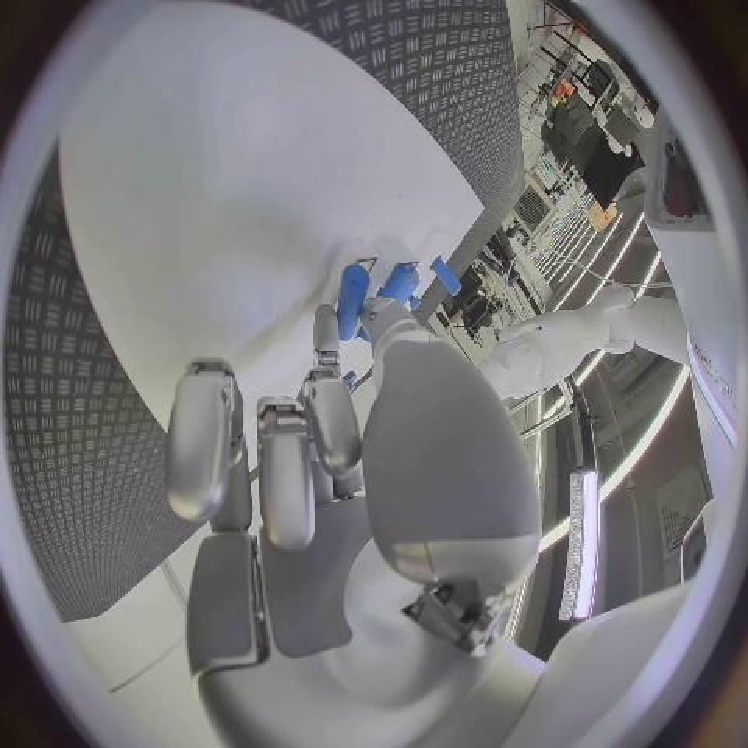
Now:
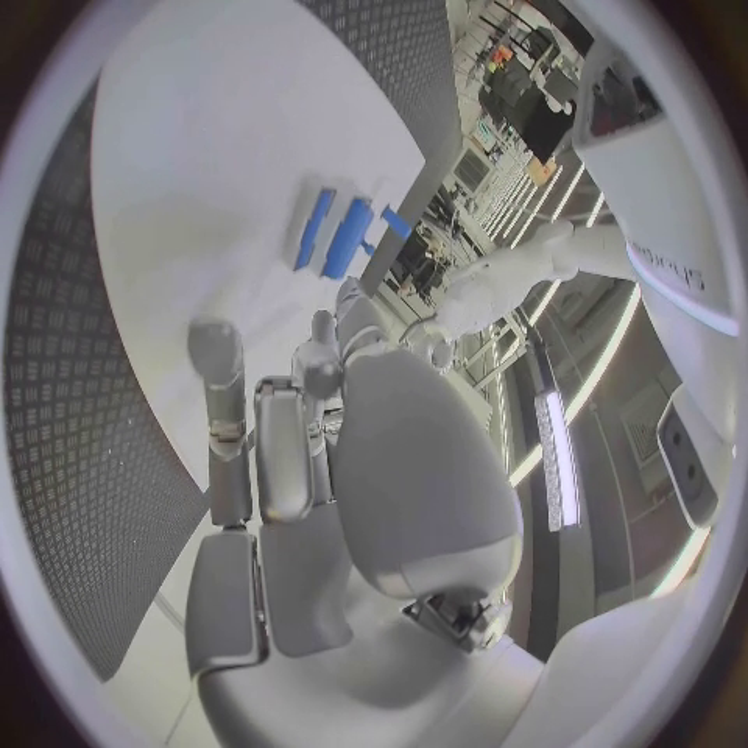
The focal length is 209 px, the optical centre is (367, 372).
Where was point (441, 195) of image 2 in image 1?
[499, 236]
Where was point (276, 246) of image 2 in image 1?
[305, 311]
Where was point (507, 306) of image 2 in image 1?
[556, 375]
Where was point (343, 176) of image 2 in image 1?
[387, 236]
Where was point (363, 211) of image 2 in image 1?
[408, 276]
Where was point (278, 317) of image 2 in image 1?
[309, 365]
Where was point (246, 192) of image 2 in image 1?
[265, 269]
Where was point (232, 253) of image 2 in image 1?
[254, 324]
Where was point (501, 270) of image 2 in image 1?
[554, 335]
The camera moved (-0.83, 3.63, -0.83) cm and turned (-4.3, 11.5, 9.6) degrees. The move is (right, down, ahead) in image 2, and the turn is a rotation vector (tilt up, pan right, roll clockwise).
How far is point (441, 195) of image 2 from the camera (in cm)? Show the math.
In image 1: (499, 236)
Lens distortion: too large to triangulate
Depth ≈ 60.7 cm
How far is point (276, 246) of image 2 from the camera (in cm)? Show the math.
In image 1: (305, 311)
Lens distortion: too large to triangulate
Depth ≈ 12.5 cm
